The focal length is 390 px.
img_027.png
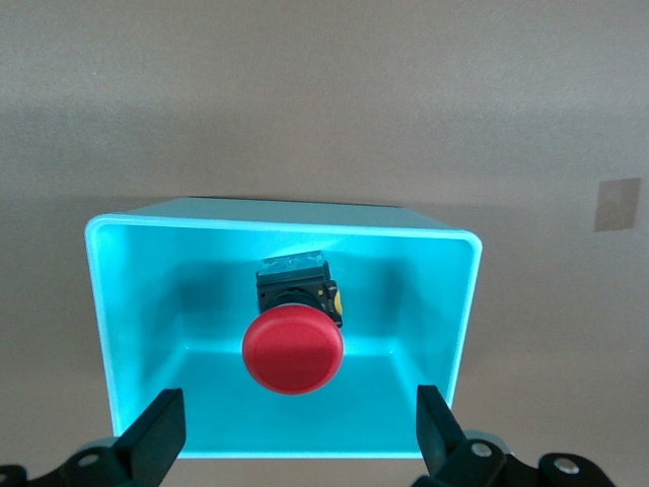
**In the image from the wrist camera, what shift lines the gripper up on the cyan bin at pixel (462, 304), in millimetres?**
64 mm to the right, 41 mm up

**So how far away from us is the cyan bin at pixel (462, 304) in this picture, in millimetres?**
156 mm

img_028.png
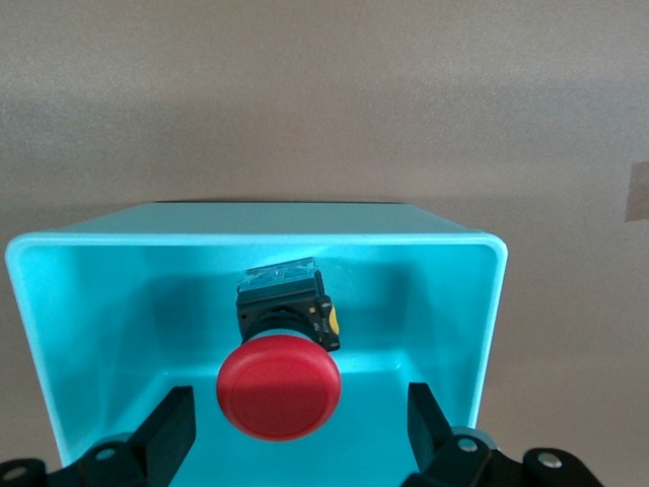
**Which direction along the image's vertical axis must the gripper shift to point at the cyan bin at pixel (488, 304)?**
up

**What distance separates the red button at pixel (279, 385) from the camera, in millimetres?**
119 mm

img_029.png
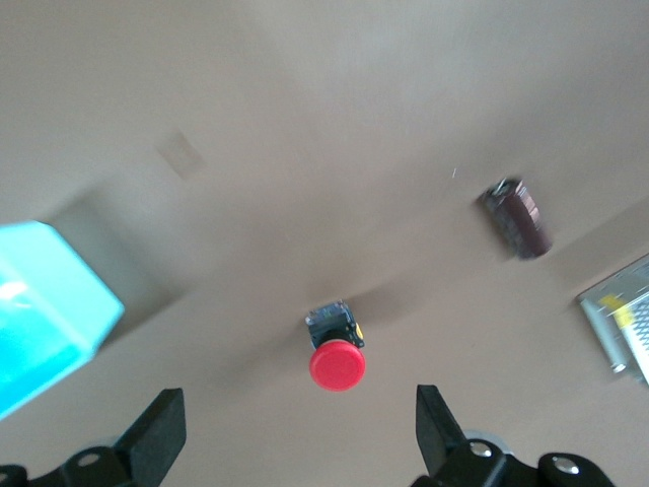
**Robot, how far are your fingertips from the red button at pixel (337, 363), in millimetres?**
121 mm

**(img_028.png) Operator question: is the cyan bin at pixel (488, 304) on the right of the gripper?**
yes

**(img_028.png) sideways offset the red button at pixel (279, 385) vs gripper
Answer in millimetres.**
4 mm to the left

